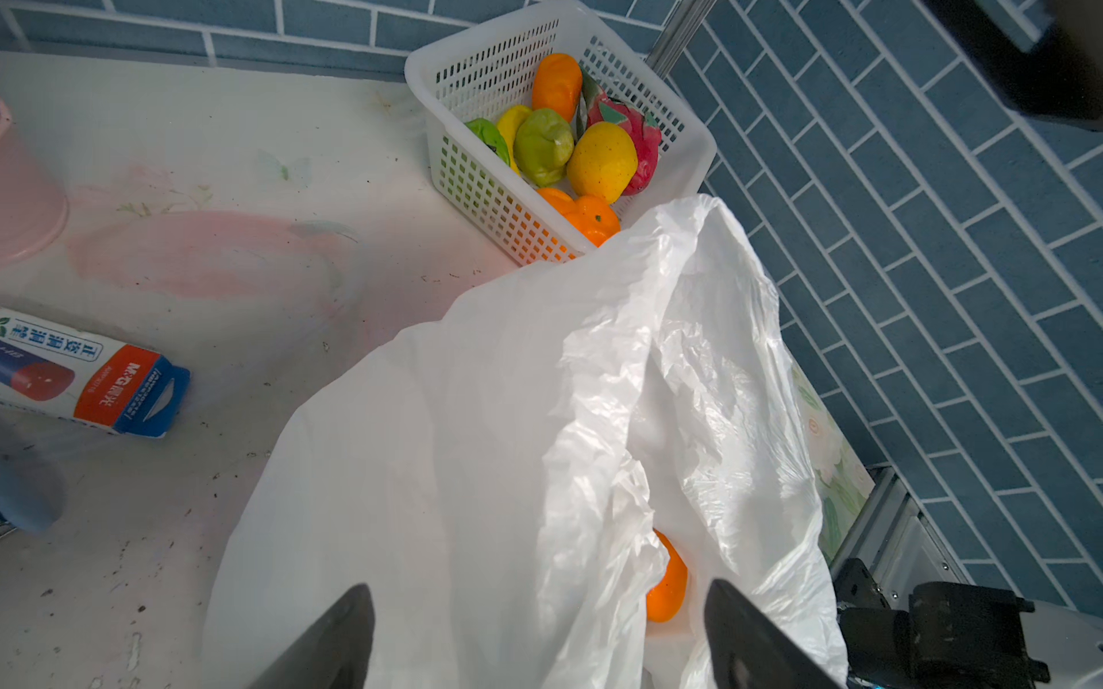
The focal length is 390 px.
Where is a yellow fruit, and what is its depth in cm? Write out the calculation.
Position in the image: (603, 163)
Edge pixels: (575, 145), (629, 181)
Span in the image = sqrt((629 - 575)**2 + (181 - 145)**2) = 65 px
Actual span ~ 6.8 cm
Distance = focal length * actual span / span in the image = 390 * 6.8 / 65 = 40.8 cm
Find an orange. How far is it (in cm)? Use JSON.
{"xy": [668, 594], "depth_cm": 28.4}
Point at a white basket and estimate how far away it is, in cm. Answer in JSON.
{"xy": [473, 73], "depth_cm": 39.6}
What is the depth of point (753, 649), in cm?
7.1
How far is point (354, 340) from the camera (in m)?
0.32
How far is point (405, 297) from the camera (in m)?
0.35
